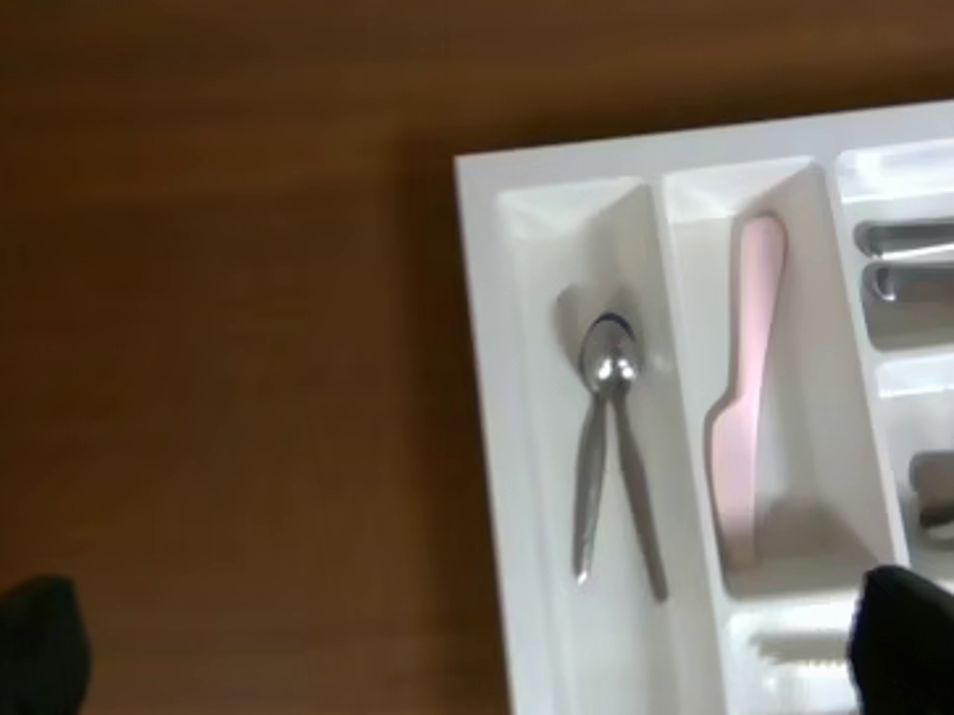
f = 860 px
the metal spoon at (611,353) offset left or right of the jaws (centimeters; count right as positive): 7
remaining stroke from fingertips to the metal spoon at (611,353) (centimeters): 31
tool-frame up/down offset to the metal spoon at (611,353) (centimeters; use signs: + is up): -13
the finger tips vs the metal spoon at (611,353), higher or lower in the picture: lower
